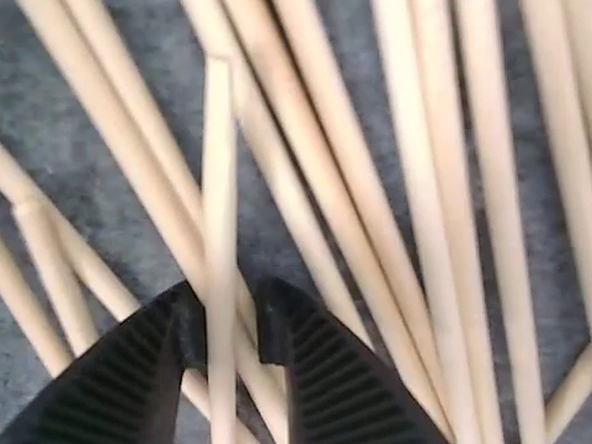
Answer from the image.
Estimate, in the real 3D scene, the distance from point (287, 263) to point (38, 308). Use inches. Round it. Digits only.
2

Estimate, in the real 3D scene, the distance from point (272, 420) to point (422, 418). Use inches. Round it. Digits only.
2

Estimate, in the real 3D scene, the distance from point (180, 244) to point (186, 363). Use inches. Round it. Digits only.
1

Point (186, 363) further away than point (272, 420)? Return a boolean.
false

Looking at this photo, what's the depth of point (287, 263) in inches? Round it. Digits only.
5

